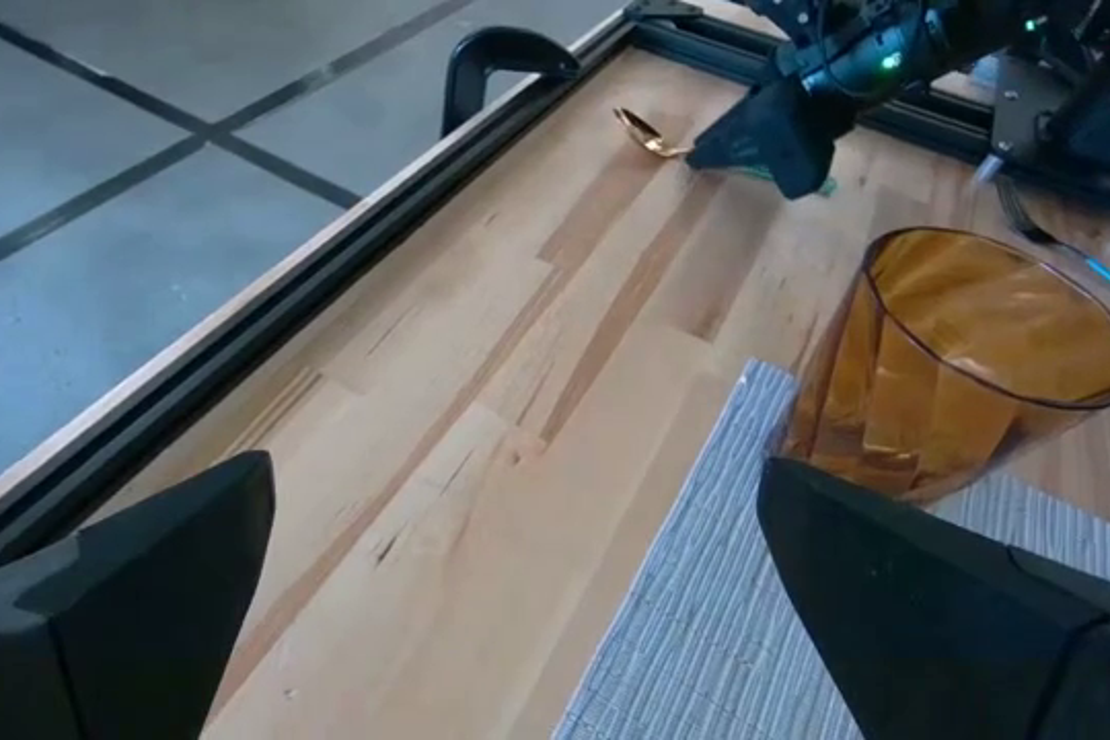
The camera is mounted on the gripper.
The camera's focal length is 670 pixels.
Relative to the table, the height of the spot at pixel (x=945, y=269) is 10 cm.
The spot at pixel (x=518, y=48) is 4 cm above the table.
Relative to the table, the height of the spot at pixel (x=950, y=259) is 11 cm.
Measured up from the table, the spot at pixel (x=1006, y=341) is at 9 cm.
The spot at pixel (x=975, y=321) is 9 cm above the table.
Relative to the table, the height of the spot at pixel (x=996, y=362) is 8 cm.
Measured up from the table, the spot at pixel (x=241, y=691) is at 0 cm.
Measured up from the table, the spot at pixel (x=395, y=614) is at 0 cm.
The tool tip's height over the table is 17 cm.
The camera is 27 cm above the table.
